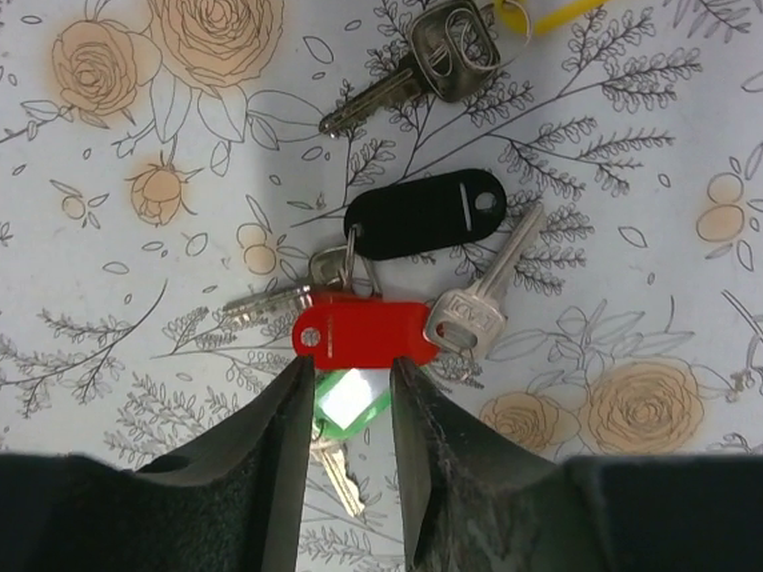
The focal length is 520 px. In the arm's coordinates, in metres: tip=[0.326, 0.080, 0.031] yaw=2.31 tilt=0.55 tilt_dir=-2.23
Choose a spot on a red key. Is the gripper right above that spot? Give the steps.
Red key: at (346, 335)
Going straight down, the gripper lands at: (360, 339)
Offset right in the image ≈ -0.004 m
Offset up in the image ≈ 0.001 m
Image right, in the arm's axes = (cos(yaw), sin(yaw)) = (cos(2.31), sin(2.31)) = (-0.674, 0.739)
Image up, in the arm's axes = (-sin(yaw), cos(yaw)) = (-0.739, -0.674)
Move = offset right × image right + offset up × image up = -0.004 × (-0.674, 0.739) + 0.001 × (-0.739, -0.674) = (0.002, -0.004) m
Target = tip + move = (0.326, 0.080) + (0.002, -0.004) = (0.328, 0.076) m
Distance to move = √(0.002² + (-0.004)²) = 0.004 m
Lined up (within 0.02 m)? 0.004 < 0.02, so yes
